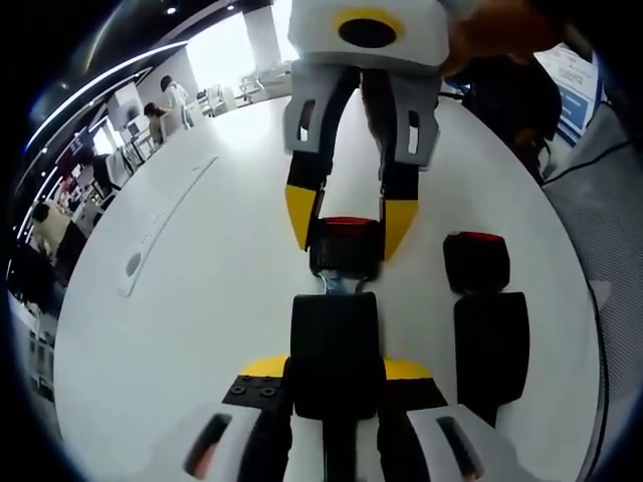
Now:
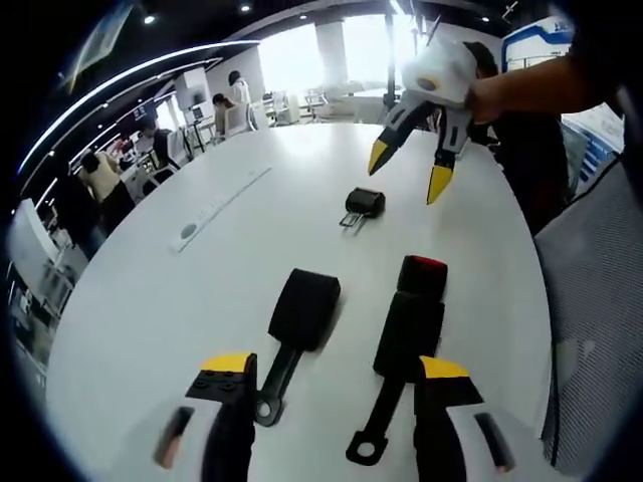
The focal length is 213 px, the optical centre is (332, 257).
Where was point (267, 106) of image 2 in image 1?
[203, 105]
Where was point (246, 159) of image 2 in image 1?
[187, 156]
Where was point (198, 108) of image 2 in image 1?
[133, 124]
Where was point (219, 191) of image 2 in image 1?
[160, 201]
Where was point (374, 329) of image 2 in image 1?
[438, 351]
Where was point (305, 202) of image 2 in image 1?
[272, 186]
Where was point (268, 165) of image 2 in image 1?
[212, 154]
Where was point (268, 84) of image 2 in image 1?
[200, 83]
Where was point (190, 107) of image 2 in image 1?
[125, 125]
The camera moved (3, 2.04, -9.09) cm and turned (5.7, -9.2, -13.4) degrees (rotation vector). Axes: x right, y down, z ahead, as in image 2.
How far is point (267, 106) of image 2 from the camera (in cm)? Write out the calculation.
Match in image 1: (203, 105)
Lens distortion: too large to triangulate
Depth by eye ≈ 358.7 cm
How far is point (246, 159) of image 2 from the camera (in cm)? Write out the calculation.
Match in image 1: (187, 156)
Lens distortion: too large to triangulate
Depth by eye ≈ 56.1 cm
